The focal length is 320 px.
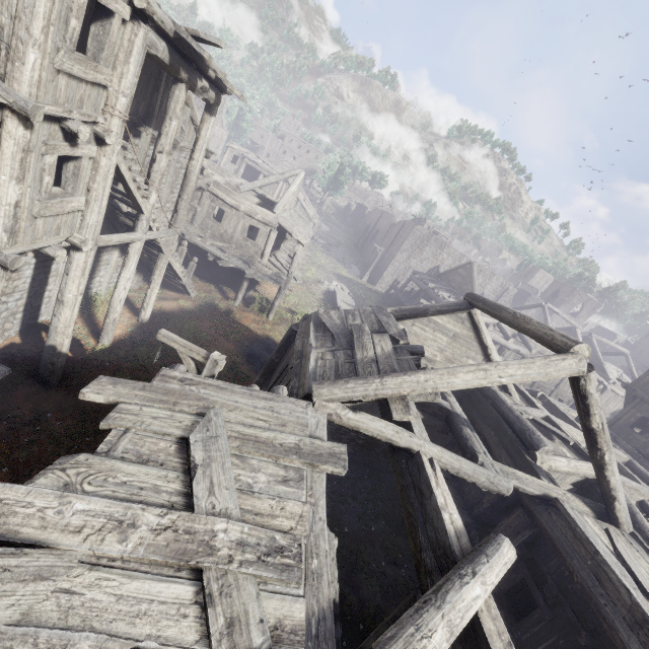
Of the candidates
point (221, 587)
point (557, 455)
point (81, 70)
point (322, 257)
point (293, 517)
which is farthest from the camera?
point (322, 257)

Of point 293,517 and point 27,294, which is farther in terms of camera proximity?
point 27,294

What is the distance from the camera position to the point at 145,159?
502 inches

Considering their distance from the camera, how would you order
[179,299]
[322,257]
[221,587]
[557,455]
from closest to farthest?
1. [221,587]
2. [557,455]
3. [179,299]
4. [322,257]

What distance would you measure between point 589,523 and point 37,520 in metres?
10.2

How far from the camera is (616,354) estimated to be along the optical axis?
3553cm

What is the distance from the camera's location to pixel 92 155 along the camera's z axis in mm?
7520

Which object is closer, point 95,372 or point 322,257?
point 95,372

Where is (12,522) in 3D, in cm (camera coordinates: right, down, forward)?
(-280, 178, 291)

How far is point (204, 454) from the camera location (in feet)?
13.4

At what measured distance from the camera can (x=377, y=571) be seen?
9.98m

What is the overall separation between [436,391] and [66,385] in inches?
435

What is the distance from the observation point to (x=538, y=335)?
716cm

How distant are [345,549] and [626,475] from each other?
9412 mm

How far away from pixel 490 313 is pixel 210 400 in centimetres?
796

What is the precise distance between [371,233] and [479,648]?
5757cm

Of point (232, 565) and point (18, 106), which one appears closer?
point (232, 565)

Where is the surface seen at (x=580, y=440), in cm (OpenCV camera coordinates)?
(905, 410, 1147)

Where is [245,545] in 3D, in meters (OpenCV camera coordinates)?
(-0.79, 2.23, 3.28)

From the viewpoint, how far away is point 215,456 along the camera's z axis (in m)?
4.13

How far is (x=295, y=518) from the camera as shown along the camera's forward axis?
383 centimetres

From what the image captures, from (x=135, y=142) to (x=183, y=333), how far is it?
759 cm

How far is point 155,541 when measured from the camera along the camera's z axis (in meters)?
3.09
